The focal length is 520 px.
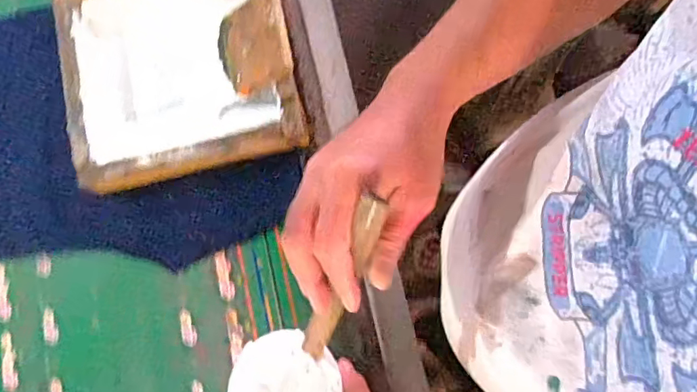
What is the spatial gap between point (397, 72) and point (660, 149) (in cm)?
18.1

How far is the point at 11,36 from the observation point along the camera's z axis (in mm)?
647

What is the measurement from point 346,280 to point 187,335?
1.052ft

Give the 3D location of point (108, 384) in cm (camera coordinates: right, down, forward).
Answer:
(-26.7, 21.0, 60.1)

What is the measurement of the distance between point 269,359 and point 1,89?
19.23 inches

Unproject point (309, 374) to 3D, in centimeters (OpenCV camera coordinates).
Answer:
(-3.2, 14.9, 44.6)

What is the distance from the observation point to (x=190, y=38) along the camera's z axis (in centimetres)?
67.1

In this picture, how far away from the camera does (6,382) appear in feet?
1.938

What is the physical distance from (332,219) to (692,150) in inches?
7.84

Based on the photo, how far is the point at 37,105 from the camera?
0.641m

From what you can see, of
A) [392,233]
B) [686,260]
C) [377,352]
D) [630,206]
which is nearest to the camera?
[686,260]

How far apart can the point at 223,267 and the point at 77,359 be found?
190mm

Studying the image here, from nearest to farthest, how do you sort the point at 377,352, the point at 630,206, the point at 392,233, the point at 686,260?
the point at 686,260
the point at 630,206
the point at 392,233
the point at 377,352

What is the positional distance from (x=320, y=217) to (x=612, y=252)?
0.184 m

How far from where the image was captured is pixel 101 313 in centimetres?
60.8

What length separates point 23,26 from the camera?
2.125 feet

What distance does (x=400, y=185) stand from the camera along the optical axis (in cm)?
34.1

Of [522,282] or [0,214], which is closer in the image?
[522,282]

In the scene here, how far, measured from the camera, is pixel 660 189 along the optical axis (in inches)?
10.95

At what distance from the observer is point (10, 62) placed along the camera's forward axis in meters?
0.647

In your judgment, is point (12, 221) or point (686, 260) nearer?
point (686, 260)

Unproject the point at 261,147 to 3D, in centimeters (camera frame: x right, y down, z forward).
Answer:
(-9.8, -5.5, 59.0)

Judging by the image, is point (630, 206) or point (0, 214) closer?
point (630, 206)
